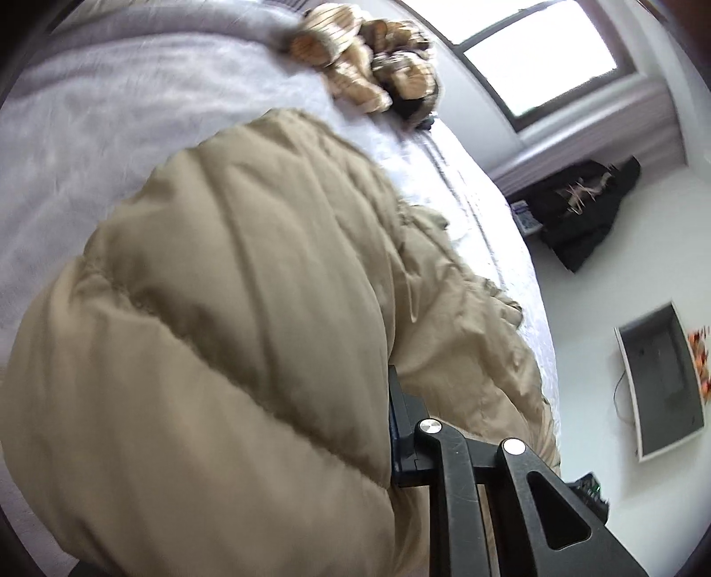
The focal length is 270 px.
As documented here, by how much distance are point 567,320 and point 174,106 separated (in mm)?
2005

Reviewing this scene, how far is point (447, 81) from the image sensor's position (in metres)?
1.176

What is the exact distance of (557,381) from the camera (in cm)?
61.8

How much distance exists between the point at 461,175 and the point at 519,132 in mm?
1304

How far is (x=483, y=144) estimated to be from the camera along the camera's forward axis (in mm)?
1441

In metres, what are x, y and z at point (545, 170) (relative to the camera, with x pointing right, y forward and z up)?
(1.192, 1.287, 0.831)

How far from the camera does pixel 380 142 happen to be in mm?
423

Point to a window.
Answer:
(542, 58)

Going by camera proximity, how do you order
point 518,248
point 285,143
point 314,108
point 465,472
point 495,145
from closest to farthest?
1. point 465,472
2. point 285,143
3. point 314,108
4. point 518,248
5. point 495,145

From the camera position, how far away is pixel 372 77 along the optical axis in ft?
1.482

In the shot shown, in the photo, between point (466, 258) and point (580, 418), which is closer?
point (466, 258)

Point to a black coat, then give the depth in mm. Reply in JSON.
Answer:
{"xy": [582, 209], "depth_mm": 1212}

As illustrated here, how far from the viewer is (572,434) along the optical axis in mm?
1030

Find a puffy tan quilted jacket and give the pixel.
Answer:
(245,311)

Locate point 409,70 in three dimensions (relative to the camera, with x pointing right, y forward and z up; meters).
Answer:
(0.121, 0.453, 0.525)

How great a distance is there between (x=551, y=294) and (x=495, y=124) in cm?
120.2

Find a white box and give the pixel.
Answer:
[658, 391]

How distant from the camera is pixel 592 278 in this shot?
52.02 inches

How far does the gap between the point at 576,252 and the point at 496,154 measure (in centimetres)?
82.7

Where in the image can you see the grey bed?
(111,111)

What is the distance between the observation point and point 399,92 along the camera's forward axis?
1.588ft
